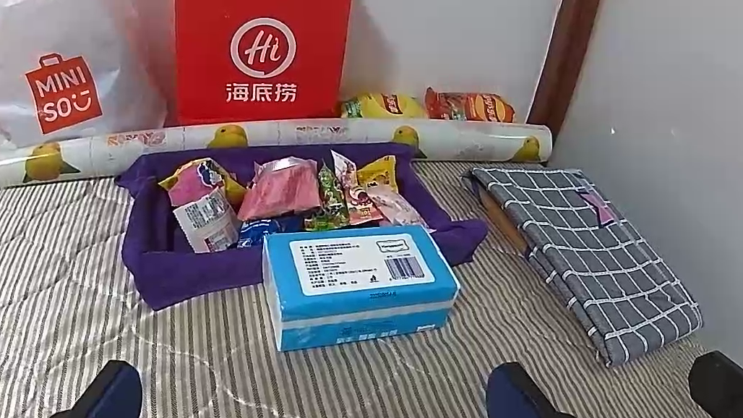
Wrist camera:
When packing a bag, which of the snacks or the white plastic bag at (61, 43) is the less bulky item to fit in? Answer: The snacks.
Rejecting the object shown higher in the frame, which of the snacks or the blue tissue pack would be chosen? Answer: The blue tissue pack.
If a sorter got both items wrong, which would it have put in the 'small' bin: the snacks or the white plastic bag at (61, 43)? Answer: The white plastic bag.
